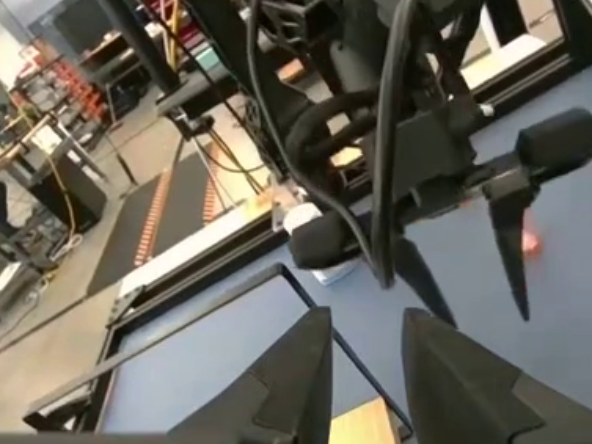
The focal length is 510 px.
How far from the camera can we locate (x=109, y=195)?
4428 millimetres

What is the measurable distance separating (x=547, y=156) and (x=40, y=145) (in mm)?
4438

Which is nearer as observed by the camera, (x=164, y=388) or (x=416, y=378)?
(x=416, y=378)

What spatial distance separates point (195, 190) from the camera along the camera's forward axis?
345.6cm

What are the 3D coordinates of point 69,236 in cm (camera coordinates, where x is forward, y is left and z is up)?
(410.9, 178.5, -11.6)

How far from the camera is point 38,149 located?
13.363ft

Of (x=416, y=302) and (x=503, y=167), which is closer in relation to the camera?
(x=503, y=167)

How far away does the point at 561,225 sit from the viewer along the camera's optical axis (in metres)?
0.432

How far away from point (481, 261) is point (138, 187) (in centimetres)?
401.9

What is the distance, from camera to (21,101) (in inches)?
170.84

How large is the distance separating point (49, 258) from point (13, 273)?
0.912ft

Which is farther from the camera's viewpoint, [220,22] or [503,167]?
[220,22]

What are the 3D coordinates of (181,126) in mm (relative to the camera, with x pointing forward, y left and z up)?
(1160, 255, 213)

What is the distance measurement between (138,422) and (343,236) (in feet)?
1.284

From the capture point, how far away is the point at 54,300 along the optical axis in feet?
11.223

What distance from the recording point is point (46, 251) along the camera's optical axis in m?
4.014

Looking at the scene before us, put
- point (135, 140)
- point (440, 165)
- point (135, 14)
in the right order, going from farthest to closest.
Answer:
point (135, 140), point (135, 14), point (440, 165)

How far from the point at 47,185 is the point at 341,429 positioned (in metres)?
4.084

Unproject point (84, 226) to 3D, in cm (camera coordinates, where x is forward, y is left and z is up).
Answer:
(408.4, 166.3, -4.1)

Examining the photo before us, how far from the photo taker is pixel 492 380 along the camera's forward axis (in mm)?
69

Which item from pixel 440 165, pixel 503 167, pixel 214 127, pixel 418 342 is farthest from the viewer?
pixel 214 127

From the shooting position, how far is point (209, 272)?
27.60 inches

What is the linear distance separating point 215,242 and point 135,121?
4520 millimetres
